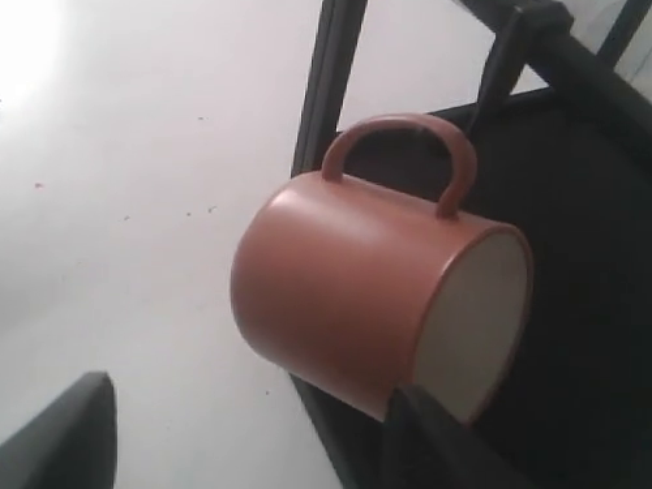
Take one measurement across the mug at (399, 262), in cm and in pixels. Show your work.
True span ≈ 10.1 cm
Edge pixels: (324, 390), (469, 144)
Span in pixels = √((469 − 324)² + (390 − 144)²) = 286 px
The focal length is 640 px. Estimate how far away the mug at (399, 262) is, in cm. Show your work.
Depth = focal length × true span / span in pixels = 640 × 10.1 / 286 = 22.6 cm
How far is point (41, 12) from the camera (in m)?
0.733
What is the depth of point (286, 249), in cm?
24.0
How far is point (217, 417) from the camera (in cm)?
44.1
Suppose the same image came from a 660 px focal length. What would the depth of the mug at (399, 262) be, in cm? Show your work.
Depth = focal length × true span / span in pixels = 660 × 10.1 / 286 = 23.3 cm
